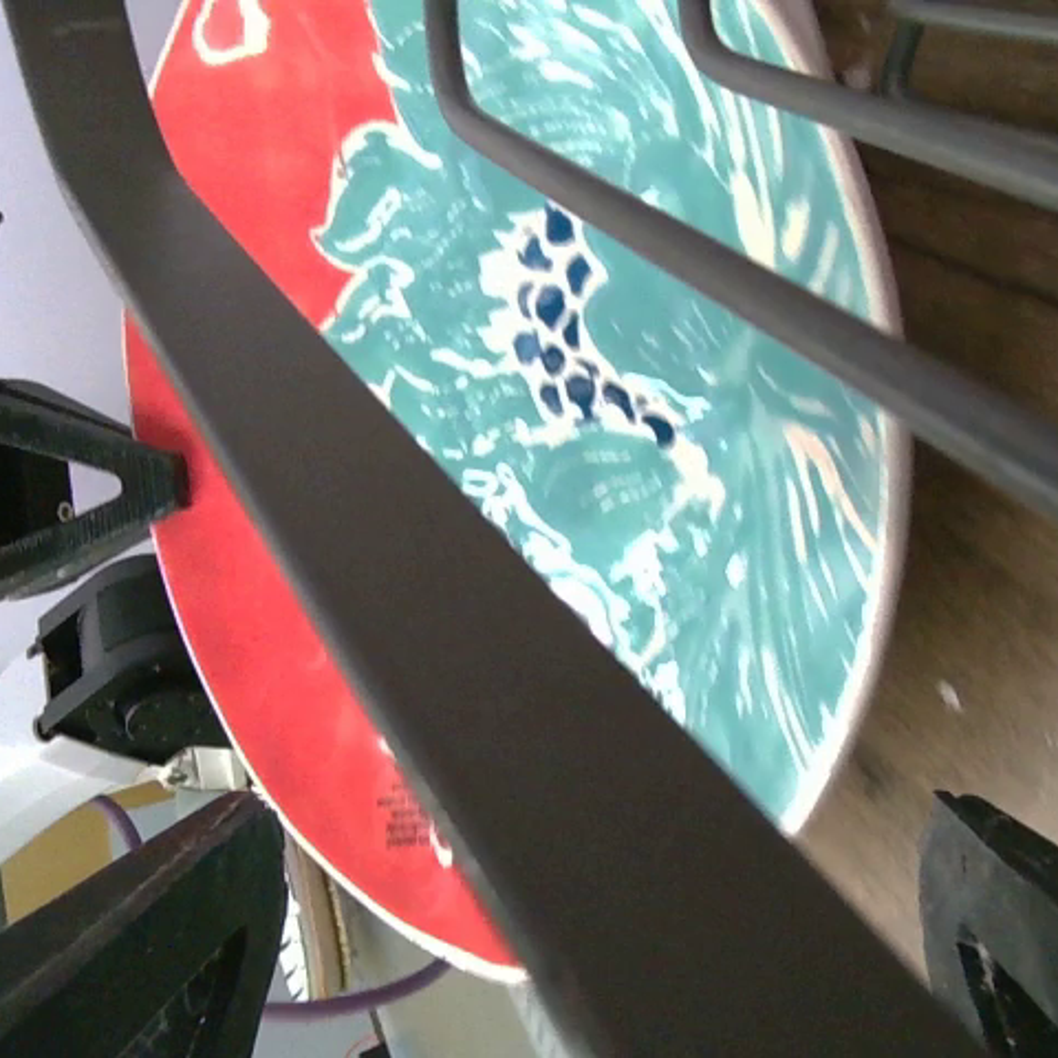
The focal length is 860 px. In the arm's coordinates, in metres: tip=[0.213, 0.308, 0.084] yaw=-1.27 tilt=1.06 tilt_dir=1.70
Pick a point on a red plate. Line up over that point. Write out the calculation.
Red plate: pixel (620, 375)
Spot straight below the gripper: (1031, 688)
Error right in the image: about -0.059 m
Error up in the image: about 0.043 m
Image right, in the arm's axes = (cos(yaw), sin(yaw)) = (cos(-1.27), sin(-1.27)) = (0.296, -0.955)
Image up, in the arm's axes = (-sin(yaw), cos(yaw)) = (0.955, 0.296)
Move = error right * image right + error up * image up = -0.059 * (0.296, -0.955) + 0.043 * (0.955, 0.296) = (0.024, 0.069) m
New position = tip + move = (0.213, 0.308) + (0.024, 0.069) = (0.237, 0.377) m
Length of the move = sqrt(0.024^2 + 0.069^2) = 0.073 m
Lined up to begin with (within 0.02 m)? 0.073 >= 0.02, so no
